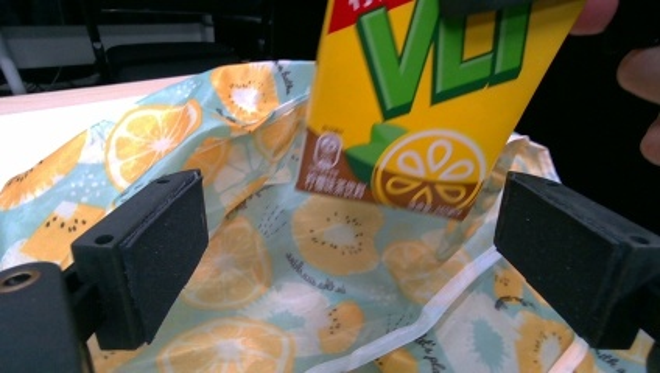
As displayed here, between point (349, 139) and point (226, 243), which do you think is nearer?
point (349, 139)

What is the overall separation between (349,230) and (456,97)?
3.26 inches

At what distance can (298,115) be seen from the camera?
7.60 inches

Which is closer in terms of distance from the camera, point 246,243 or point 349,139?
point 349,139

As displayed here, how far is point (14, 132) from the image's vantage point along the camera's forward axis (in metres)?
0.269

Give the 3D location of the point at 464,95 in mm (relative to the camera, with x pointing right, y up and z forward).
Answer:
(39, 27, 99)

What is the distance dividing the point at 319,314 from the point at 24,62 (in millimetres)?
1663

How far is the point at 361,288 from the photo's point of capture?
16.3 centimetres

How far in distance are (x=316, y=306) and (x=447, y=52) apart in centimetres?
12.2

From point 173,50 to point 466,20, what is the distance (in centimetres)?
118.8

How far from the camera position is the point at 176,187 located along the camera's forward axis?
0.263 feet

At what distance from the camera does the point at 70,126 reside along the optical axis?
288 mm

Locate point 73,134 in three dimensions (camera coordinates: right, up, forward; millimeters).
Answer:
(-213, 44, 279)

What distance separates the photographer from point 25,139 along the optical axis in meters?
0.265

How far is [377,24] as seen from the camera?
0.090m

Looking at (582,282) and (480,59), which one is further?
(480,59)

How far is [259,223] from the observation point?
0.564 feet

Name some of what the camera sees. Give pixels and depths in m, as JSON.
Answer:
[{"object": "soft fruit-print bag", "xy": [257, 264], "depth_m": 0.170}]
